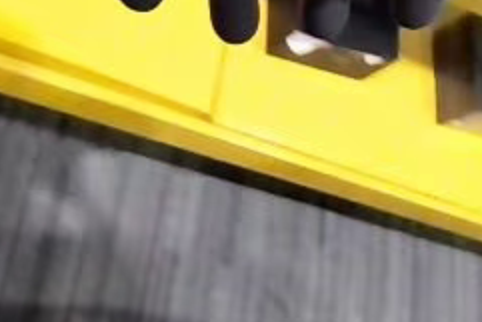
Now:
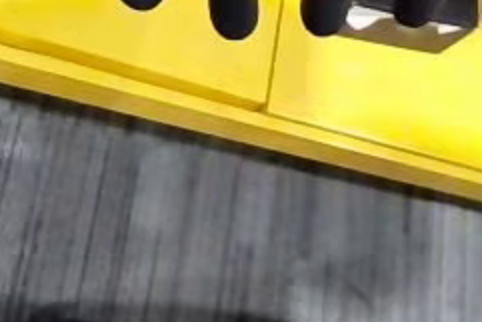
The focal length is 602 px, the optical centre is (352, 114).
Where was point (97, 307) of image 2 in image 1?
[19, 306]
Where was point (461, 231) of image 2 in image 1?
[368, 242]
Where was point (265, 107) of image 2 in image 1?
[209, 116]
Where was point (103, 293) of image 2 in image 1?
[25, 292]
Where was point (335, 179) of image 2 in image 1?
[258, 189]
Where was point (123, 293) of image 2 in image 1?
[46, 293]
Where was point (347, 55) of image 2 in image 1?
[284, 75]
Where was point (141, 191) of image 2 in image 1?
[70, 194]
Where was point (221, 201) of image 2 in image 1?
[148, 207]
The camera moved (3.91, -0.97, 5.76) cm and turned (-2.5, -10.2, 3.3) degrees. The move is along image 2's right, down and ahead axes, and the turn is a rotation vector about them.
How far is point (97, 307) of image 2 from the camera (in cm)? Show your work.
In image 1: (19, 306)
Lens distortion: small
Without the rotation = (19, 306) rotated by (2.5, 10.2, -3.3) degrees = (160, 279)
Parallax in x = 160 - 97 = 63 px
Pixels from centre = 160 - 352 = -192 px
Depth = (focal length * move right - pixels from centre * move ahead) / parallax = (602 * 3.91 - (-192) * 5.76) / 63 = (2353.82 - (-1105.92)) / 63 = 3459.74 / 63 = 54.9 cm
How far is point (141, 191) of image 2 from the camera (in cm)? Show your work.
In image 1: (70, 194)
Lens distortion: small
Without the rotation = (70, 194) rotated by (2.5, 10.2, -3.3) degrees = (197, 175)
Parallax in x = 197 - 141 = 56 px
Pixels from centre = 197 - 352 = -155 px
Depth = (focal length * move right - pixels from centre * move ahead) / parallax = (602 * 3.91 - (-155) * 5.76) / 56 = (2353.82 - (-892.8)) / 56 = 3246.62 / 56 = 58.0 cm
